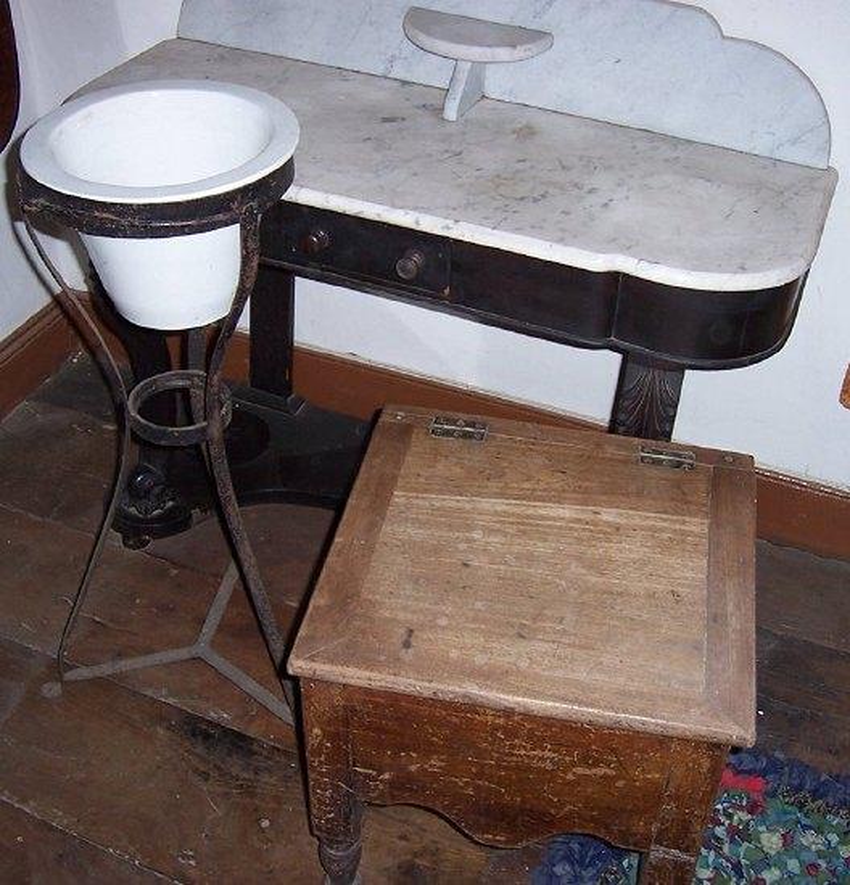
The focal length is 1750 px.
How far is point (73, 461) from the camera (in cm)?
299.1
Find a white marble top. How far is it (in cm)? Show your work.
Position in the image: (532, 176)
Endpoints: (100, 79), (815, 246)
Size in pixels = sqrt((815 - 100)**2 + (246 - 79)**2) = 734 px
True size ~ 94.4 cm
Depth = focal length * true size / size in pixels = 1750 * 94.4 / 734 = 225.1 cm
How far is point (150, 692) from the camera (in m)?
2.568
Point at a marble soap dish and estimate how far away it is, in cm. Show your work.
Position in the image: (470, 50)
Endpoints: (408, 37), (549, 47)
Size in pixels = sqrt((549 - 408)**2 + (47 - 37)**2) = 141 px
True size ~ 19.2 cm
Depth = focal length * true size / size in pixels = 1750 * 19.2 / 141 = 238.3 cm
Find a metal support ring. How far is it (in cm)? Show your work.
Position in the image: (174, 385)
Endpoints: (129, 414), (229, 401)
Size in pixels = sqrt((229 - 129)**2 + (414 - 401)**2) = 101 px
True size ~ 13.0 cm
Depth = focal length * true size / size in pixels = 1750 * 13.0 / 101 = 225.2 cm
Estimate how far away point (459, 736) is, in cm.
200.6
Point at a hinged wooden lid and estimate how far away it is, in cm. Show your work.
Position in the image: (544, 578)
Endpoints: (332, 552), (750, 600)
Size in pixels = sqrt((750 - 332)**2 + (600 - 552)**2) = 421 px
True size ~ 49.5 cm
Depth = focal length * true size / size in pixels = 1750 * 49.5 / 421 = 205.8 cm
